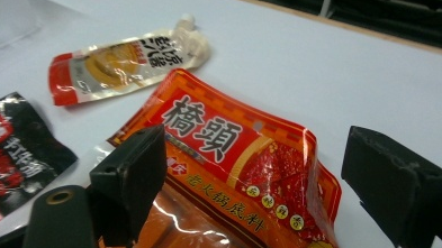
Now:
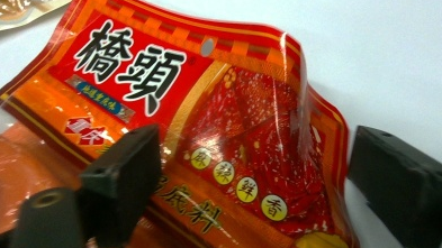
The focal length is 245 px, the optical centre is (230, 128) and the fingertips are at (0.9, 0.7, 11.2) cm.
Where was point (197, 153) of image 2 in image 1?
[250, 188]
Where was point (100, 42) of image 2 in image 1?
[181, 109]
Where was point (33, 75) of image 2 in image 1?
[133, 126]
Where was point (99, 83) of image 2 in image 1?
[181, 137]
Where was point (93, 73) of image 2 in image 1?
[176, 129]
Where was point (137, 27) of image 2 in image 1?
[207, 103]
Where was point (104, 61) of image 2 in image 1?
[183, 122]
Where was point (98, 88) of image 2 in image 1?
[180, 139]
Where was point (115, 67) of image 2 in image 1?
[192, 128]
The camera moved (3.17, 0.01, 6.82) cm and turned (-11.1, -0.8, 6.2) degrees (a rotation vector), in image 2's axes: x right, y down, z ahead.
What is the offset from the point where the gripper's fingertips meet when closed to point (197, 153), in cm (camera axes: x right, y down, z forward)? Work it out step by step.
In image 1: (250, 188)
Lens distortion: small
With the camera's turn undone = (250, 188) rotated by (11.1, 0.8, -6.2) degrees = (257, 137)
Parallax in x = 257 − 197 = 60 px
Pixels from centre = 257 − 230 = 27 px
Depth = (focal length × move right − pixels from centre × move ahead) ÷ parallax = (245 × 3.17 − 27 × 6.82) ÷ 60 = (776.65 − 184.14) ÷ 60 = 592.51 ÷ 60 = 9.9 cm
Right of the camera = (x − centre x) × depth ÷ focal length = (197 − 230) × 9.9 ÷ 245 = -1.3 cm
Down from the camera = (y − centre y) × depth ÷ focal length = (153 − 128) × 9.9 ÷ 245 = 1.0 cm
From the fingertips = (right, down, depth) − fingertips = (-1.3, 1.0, 9.9) − (0.9, 0.7, 11.2) = (-2.2, 0.3, -1.3) cm
Between the fingers? maybe
